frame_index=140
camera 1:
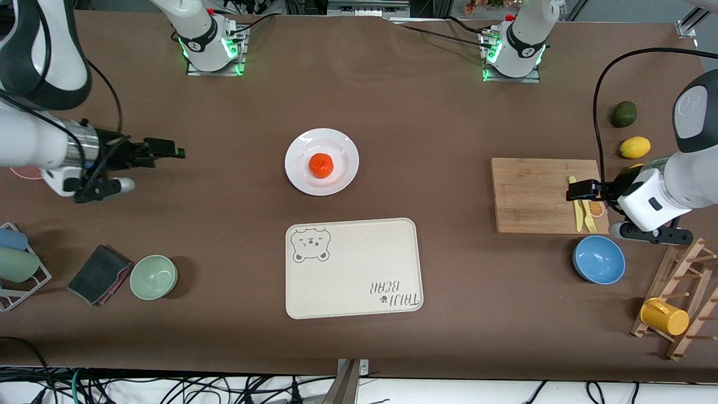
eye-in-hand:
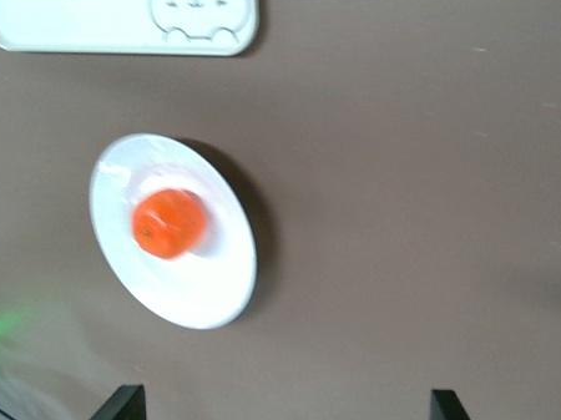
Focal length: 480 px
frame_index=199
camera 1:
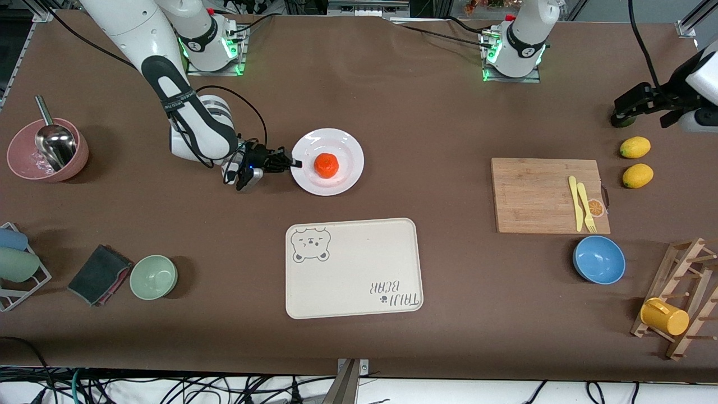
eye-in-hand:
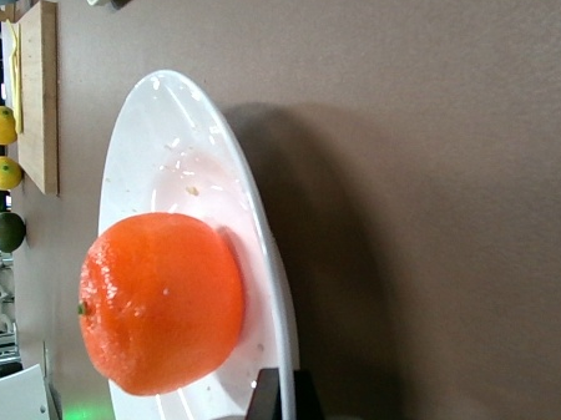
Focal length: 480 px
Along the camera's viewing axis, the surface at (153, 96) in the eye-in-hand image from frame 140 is 0.528 m out.
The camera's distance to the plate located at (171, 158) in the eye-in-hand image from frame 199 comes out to 0.232 m.
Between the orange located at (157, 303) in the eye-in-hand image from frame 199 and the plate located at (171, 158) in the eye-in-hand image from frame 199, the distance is 0.084 m.
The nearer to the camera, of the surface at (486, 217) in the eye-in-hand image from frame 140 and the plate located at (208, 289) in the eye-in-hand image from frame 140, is the surface at (486, 217) in the eye-in-hand image from frame 140.
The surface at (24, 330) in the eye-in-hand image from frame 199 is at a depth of 1.182 m.
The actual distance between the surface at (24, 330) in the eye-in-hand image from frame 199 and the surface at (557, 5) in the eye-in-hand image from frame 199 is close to 1.312 m.
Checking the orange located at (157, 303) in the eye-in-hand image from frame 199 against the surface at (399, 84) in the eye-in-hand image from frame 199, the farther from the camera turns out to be the orange located at (157, 303) in the eye-in-hand image from frame 199.
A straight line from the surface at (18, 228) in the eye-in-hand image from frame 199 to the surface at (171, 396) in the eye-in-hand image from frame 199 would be 0.919 m long.
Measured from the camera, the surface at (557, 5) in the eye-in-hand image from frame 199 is 0.099 m away.
